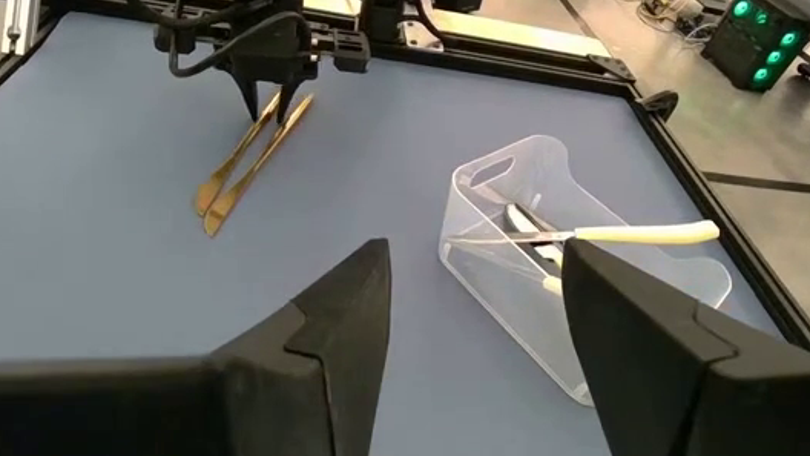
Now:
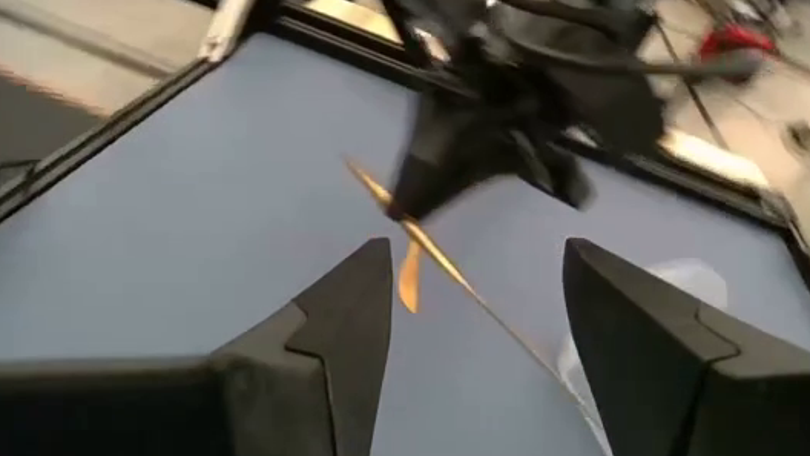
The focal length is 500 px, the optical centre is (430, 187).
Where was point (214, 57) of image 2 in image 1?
[18, 50]
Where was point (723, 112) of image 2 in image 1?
[584, 1]
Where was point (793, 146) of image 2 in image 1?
[648, 18]
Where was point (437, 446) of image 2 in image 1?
hidden
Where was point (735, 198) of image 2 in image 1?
[579, 73]
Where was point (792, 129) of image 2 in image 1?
[645, 3]
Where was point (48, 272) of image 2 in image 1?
out of view
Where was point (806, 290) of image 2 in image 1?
[647, 138]
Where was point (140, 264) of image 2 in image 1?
out of view
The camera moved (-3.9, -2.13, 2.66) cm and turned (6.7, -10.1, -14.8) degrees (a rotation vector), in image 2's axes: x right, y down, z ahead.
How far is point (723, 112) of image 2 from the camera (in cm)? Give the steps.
Match in image 1: (584, 1)
Lens distortion: small
Without the rotation = (584, 1) rotated by (-6.7, 10.1, 14.8) degrees = (718, 111)
Disparity in x = 718 - 723 = -5 px, too small to triangulate
Depth by eye ~ 347.6 cm
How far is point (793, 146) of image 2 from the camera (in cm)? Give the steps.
Match in image 1: (648, 18)
Lens distortion: small
Without the rotation = (648, 18) rotated by (-6.7, 10.1, 14.8) degrees = (787, 143)
Disparity in x = 787 - 793 = -6 px, too small to triangulate
Depth by eye ~ 337.7 cm
